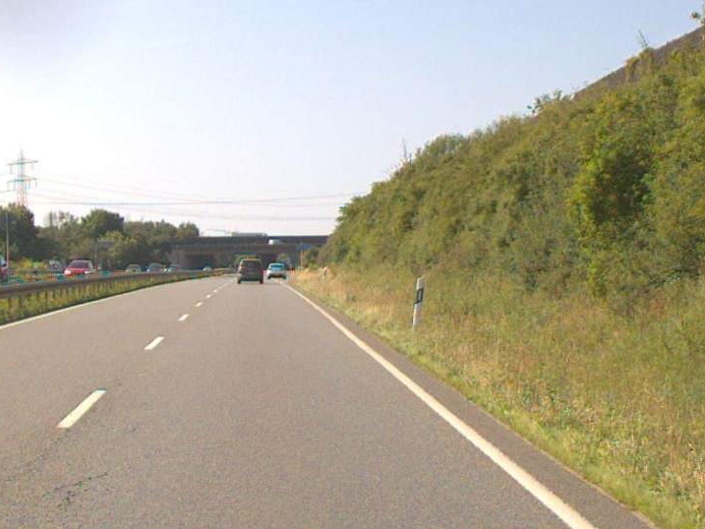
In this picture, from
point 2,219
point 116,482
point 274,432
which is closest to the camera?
point 116,482

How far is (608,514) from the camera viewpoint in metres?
9.53

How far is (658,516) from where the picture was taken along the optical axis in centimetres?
939

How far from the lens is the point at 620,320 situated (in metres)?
26.1

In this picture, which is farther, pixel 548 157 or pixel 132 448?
pixel 548 157

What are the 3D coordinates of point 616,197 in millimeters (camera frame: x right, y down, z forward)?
(4529, -1109, 27514)

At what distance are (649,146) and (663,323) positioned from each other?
6249 millimetres

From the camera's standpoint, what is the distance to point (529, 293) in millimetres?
36507

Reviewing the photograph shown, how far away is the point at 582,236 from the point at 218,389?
1238cm

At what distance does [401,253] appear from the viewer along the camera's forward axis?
230 feet

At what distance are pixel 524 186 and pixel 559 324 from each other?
37.6 ft

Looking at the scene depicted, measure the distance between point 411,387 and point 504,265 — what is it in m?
20.4

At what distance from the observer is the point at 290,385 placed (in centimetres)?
1881

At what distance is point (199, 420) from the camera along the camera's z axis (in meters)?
14.8

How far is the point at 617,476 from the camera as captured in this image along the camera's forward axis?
34.7 feet

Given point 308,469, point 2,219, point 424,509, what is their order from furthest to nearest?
point 2,219 → point 308,469 → point 424,509

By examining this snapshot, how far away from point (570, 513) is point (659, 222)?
1471 cm

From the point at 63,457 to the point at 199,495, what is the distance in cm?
204

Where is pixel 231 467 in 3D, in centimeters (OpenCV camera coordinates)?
(-87, 140, 1145)

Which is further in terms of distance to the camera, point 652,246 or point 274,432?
point 652,246

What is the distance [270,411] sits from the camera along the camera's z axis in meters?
15.7

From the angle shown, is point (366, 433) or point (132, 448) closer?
point (132, 448)

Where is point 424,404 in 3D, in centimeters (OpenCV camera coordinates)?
(75, 140, 1662)
